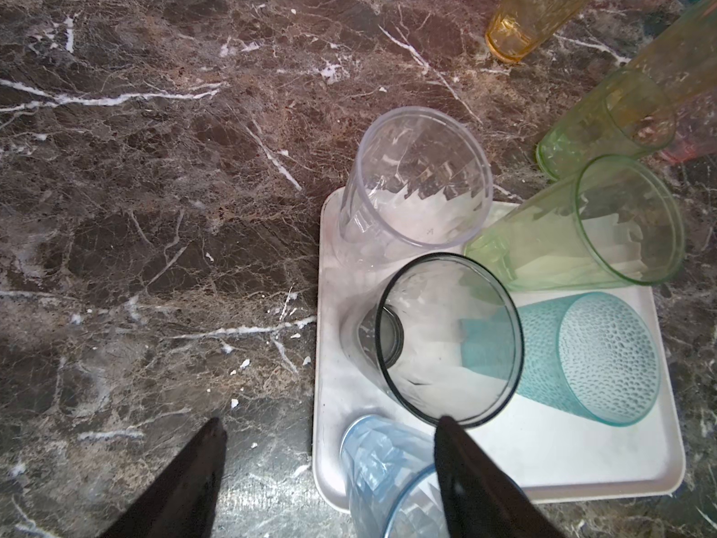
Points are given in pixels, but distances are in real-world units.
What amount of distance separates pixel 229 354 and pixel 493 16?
52.2cm

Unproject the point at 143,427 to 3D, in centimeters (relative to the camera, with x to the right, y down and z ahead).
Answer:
(-17.6, 12.1, 23.5)

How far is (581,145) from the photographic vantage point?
34.3 cm

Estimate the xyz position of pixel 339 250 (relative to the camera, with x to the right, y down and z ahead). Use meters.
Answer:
(-0.020, -0.017, 0.284)

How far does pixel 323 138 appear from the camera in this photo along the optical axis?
1.071 feet

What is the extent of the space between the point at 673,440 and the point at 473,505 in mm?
435

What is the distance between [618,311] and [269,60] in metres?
0.382

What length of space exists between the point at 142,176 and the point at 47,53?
6.02 inches

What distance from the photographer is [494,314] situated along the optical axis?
185mm

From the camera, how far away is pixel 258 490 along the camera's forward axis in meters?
0.251

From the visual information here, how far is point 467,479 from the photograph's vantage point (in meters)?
0.078

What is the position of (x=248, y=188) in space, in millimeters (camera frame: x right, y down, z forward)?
(-111, -76, 294)

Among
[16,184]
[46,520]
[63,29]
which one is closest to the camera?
[46,520]

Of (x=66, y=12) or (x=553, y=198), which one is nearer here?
(x=553, y=198)

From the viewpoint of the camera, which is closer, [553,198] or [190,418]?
[553,198]

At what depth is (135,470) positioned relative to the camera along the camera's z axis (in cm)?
22.9

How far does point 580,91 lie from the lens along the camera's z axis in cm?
44.5

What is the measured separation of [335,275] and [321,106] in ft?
0.590

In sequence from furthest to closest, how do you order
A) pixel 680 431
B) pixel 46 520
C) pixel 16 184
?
pixel 680 431 → pixel 16 184 → pixel 46 520

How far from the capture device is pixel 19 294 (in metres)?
0.225

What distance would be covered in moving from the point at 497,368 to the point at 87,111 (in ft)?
1.308

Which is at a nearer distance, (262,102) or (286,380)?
(286,380)

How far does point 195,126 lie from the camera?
290 mm
